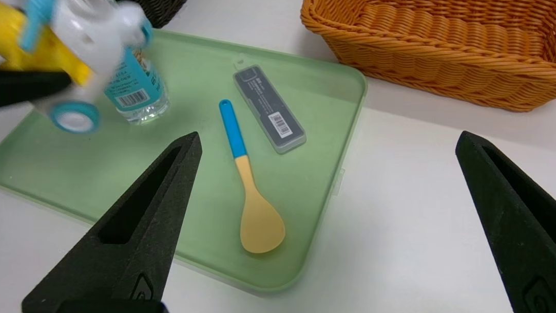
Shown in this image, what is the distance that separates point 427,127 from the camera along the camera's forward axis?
1.140ft

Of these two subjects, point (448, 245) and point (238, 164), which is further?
point (238, 164)

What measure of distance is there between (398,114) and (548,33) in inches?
8.07

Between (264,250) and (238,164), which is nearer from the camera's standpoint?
(264,250)

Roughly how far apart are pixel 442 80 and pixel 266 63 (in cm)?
21.0

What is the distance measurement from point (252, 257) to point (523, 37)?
1.317 feet

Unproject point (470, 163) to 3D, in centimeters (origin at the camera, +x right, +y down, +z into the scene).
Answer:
(6.1, 0.2, 10.1)

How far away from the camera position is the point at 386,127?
35.5 centimetres

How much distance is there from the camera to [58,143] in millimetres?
405

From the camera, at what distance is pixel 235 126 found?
1.183 feet

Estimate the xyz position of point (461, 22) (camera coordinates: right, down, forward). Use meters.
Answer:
(0.235, -0.171, 0.409)

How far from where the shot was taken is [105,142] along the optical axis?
1.300ft

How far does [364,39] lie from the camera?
1.010ft

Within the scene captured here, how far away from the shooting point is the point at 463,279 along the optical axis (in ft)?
0.874

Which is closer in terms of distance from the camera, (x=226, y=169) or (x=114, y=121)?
(x=226, y=169)

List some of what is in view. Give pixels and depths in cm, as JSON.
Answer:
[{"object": "bottle", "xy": [135, 91], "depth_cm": 36.3}]

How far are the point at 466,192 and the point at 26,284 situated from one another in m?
0.421

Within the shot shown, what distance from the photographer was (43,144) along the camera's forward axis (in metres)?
0.407
